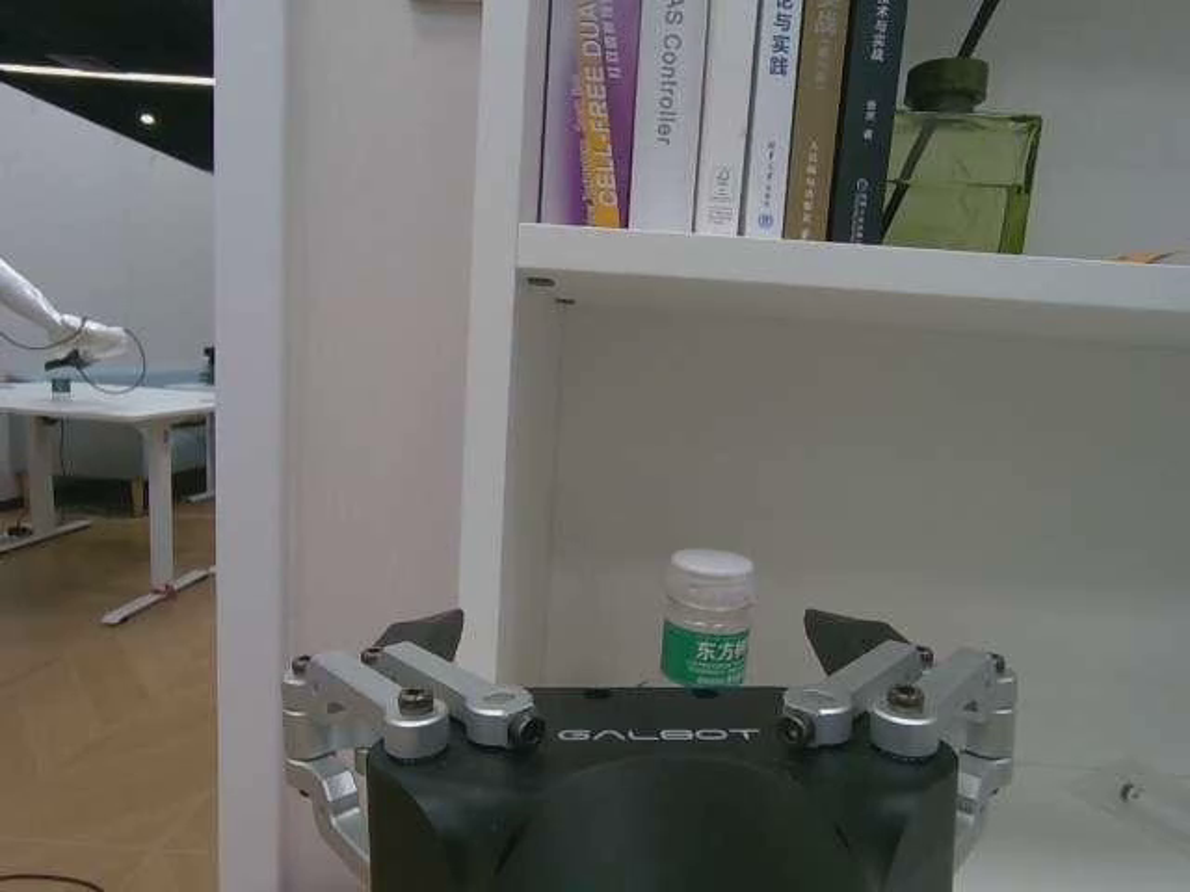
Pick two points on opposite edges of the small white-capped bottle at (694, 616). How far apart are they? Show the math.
Actual size ≈ 3.9 cm
Edge pixels: (664, 614), (749, 622)
Apparent size = √((749 - 664)² + (622 - 614)²) = 85 px
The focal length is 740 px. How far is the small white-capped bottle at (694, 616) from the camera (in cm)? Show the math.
Distance = focal length · actual size / apparent size = 740 · 3.9 / 85 = 34.0 cm
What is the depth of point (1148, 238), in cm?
51.1
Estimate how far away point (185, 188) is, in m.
4.361
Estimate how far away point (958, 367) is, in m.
0.527
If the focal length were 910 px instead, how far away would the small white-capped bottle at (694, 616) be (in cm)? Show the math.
Distance = focal length · actual size / apparent size = 910 · 3.9 / 85 = 41.8 cm
